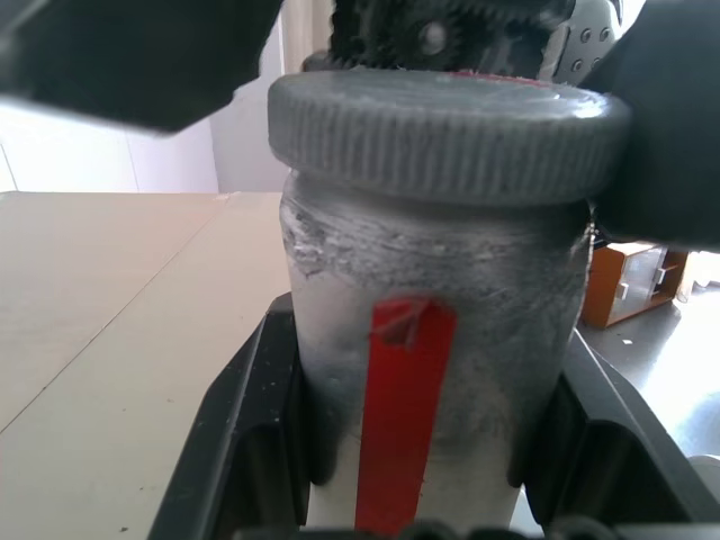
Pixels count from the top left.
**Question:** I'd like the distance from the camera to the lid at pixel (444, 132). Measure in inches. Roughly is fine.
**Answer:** roughly 2 in

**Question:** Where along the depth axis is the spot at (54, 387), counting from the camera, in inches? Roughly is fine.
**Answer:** roughly 12 in

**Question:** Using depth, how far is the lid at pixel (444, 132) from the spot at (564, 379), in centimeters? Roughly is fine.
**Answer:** roughly 4 cm

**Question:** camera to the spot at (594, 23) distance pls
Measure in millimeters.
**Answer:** roughly 182 mm

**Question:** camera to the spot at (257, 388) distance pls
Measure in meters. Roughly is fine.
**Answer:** roughly 0.06 m

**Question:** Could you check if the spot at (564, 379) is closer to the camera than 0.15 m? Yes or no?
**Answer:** yes

